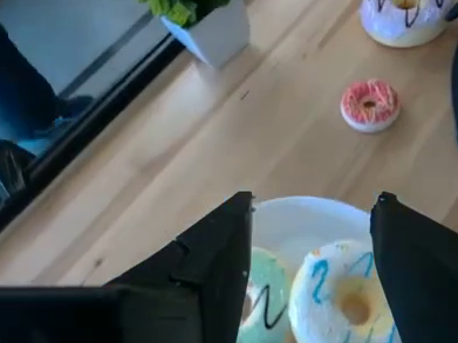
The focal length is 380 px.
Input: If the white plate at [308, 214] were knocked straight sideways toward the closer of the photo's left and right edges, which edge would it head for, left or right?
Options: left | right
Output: right
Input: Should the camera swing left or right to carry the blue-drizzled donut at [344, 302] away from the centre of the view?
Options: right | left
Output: left
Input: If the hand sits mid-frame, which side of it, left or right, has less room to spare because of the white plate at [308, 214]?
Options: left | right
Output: right
